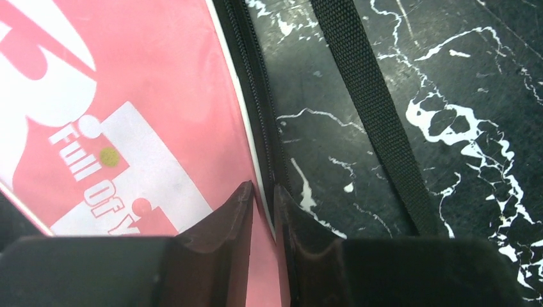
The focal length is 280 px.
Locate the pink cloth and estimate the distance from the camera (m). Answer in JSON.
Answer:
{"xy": [128, 96], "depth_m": 0.147}

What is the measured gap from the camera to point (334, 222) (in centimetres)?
17.5

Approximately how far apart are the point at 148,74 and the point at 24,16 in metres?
0.07

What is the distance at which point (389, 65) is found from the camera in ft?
0.48

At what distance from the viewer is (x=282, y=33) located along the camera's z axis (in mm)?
144

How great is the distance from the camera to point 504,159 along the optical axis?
6.14 inches

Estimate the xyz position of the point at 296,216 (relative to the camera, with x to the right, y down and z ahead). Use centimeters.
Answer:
(1.0, 2.1, 9.5)

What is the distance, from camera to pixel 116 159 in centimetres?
15.8

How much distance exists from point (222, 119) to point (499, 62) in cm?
14.6

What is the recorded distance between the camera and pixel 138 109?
149 mm

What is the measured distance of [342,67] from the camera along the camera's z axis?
147 millimetres

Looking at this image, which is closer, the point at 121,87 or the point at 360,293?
the point at 360,293

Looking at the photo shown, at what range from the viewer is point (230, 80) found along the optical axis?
14.2cm

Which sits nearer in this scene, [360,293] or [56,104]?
[360,293]

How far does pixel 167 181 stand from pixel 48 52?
92mm

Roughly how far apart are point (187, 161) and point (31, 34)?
10.3 centimetres

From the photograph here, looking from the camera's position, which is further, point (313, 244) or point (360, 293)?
point (313, 244)

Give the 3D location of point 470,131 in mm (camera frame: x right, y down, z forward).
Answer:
(114, -14, 152)
